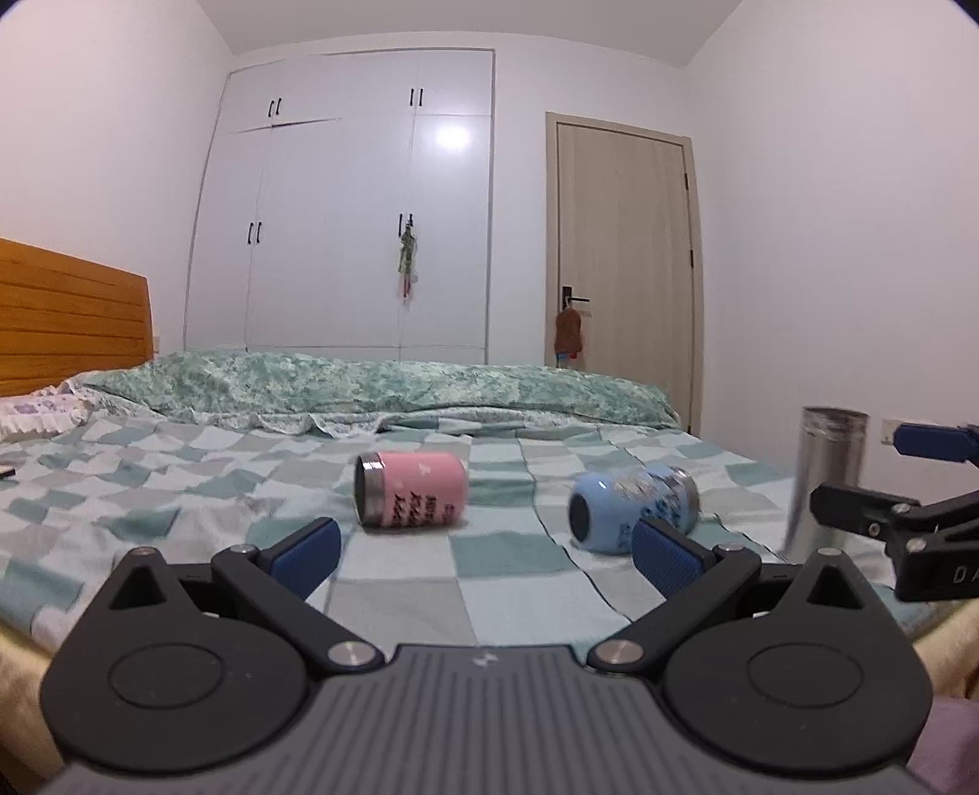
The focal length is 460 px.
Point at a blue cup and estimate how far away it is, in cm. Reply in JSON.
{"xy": [606, 506], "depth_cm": 38.6}
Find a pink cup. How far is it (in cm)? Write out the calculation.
Location: (399, 490)
Edges: (411, 452), (411, 526)
Size in pixels = 526 − 452 = 74 px
Real size ≈ 7.9 cm
Distance from the camera = focal length × real size / size in pixels = 460 × 7.9 / 74 = 49.1 cm
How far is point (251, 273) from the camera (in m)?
2.182
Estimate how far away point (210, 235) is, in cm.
214.1
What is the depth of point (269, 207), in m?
2.154
